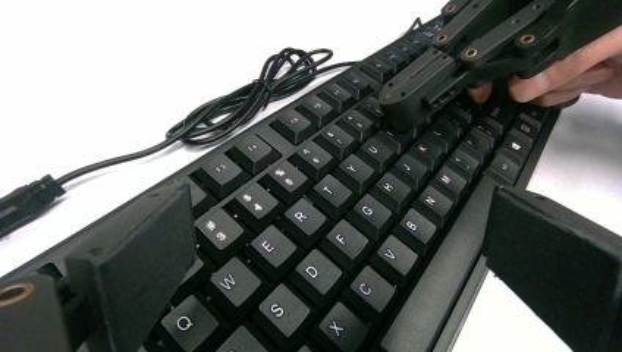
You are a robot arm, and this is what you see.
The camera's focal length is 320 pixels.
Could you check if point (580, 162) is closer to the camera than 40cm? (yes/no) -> yes
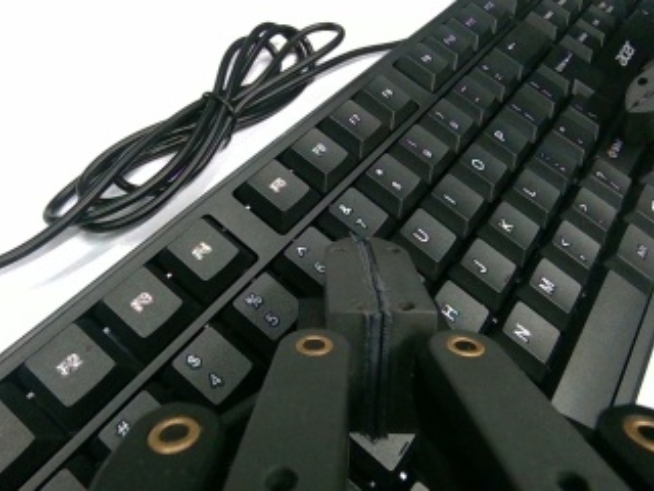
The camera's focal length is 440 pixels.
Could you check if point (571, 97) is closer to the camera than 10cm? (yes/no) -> no
